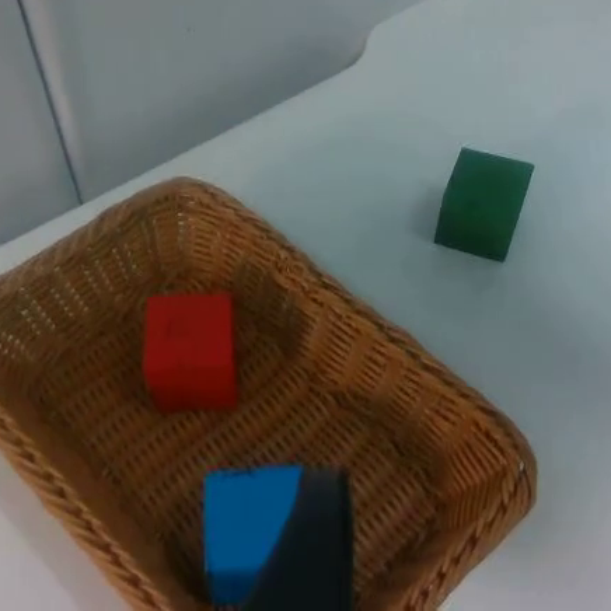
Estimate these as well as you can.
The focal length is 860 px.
Prompt: Wider than 8.3 cm? I mean the red cube near column 188, row 348.
Response: No.

Prompt: Between the red cube near column 188, row 348 and the blue cube near column 240, row 529, what's the distance (centimetres)? Digits only.
Response: 10.6

Prompt: depth from camera for the blue cube near column 240, row 529
(Unit: centimetres) Digits only.
Response: 40.4

Prompt: From where this photo was taken, how far away is the basket near column 402, row 337 (centimetres)? Digits only.
Response: 46.8

